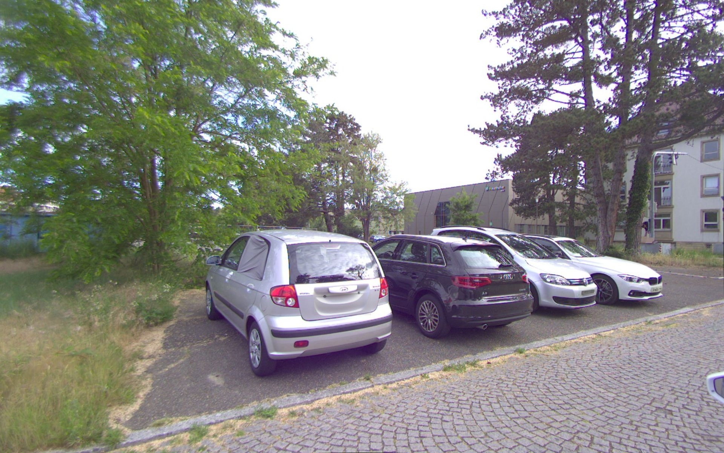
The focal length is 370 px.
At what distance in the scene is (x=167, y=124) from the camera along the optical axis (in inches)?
236

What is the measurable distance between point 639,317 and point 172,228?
8874 millimetres

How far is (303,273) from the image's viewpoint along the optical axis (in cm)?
431

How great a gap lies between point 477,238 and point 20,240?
1456 cm

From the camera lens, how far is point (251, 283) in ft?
13.3

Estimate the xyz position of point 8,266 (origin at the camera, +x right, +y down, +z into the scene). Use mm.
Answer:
(-9019, 903, 9388)

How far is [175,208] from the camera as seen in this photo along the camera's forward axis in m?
6.26

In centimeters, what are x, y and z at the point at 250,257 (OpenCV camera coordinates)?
(-136, 32, 442)

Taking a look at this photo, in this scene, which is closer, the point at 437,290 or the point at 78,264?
the point at 437,290

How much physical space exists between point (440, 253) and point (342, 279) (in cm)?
180

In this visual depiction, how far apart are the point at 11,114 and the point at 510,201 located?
51220 millimetres

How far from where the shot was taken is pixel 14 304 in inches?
238

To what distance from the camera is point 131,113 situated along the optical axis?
5033mm

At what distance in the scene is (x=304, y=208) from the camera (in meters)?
53.4

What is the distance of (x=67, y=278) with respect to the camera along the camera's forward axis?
730cm

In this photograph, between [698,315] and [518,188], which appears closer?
[698,315]

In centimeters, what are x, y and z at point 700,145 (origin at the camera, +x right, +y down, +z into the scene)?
(3932, -945, 4351)

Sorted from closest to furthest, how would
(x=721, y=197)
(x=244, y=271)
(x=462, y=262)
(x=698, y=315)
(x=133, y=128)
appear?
(x=244, y=271), (x=462, y=262), (x=133, y=128), (x=698, y=315), (x=721, y=197)

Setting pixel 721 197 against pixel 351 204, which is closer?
pixel 721 197

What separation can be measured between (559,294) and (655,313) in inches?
97.7

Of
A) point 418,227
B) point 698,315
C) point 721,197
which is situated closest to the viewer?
point 698,315

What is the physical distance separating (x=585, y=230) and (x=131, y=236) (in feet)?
173

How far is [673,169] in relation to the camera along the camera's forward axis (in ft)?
134
